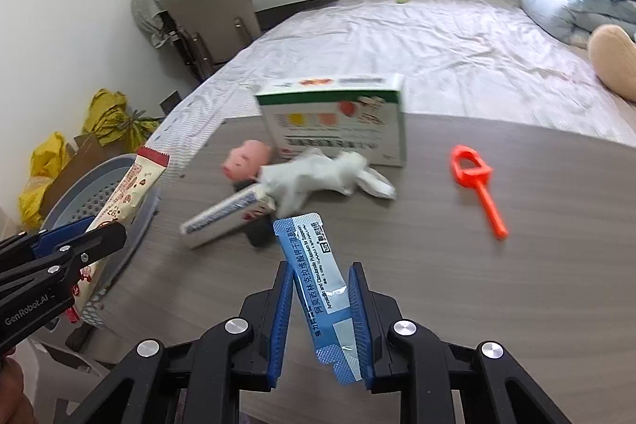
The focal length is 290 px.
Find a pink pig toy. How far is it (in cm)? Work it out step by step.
Position in the image: (243, 163)
Edge pixels: (231, 180), (262, 141)
Apparent size = √((262 − 231)² + (180 − 141)²) = 50 px
Physical size ≈ 4.8 cm
Depth = focal length × physical size / apparent size = 290 × 4.8 / 50 = 27.8 cm
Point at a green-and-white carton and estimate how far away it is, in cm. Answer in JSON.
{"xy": [334, 114], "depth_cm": 23.0}
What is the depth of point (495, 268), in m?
0.170
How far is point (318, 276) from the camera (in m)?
0.126
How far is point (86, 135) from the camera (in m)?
0.911
